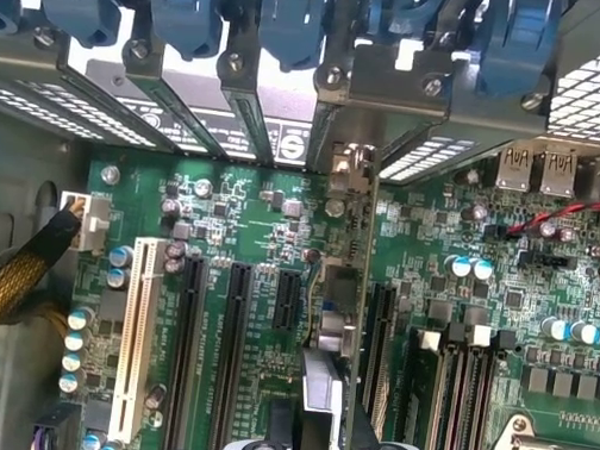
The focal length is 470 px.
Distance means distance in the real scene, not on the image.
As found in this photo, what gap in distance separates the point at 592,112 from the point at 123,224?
180mm

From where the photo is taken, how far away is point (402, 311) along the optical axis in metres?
0.21

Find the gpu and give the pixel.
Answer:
[330, 338]

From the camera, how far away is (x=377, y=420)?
19.9 cm

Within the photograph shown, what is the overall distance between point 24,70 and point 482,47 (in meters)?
0.10

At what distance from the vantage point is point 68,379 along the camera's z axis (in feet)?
0.64

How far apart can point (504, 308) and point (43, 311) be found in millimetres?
198

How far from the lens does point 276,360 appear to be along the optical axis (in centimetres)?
20.6

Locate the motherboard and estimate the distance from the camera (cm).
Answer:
(256,219), 20.7 cm

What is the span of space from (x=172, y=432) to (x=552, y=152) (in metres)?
0.20

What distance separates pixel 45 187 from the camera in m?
0.19

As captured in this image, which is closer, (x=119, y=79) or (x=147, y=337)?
(x=119, y=79)

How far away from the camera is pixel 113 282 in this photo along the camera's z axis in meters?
0.20

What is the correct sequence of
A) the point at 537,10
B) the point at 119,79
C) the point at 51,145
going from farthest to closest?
the point at 51,145
the point at 119,79
the point at 537,10

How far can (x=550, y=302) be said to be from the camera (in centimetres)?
20.8

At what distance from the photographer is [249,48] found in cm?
9.8

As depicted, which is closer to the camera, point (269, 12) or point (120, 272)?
point (269, 12)

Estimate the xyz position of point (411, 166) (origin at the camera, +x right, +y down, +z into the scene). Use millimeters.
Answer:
(37, -19, 157)

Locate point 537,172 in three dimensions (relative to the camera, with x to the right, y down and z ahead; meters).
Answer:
(0.097, -0.022, 0.196)
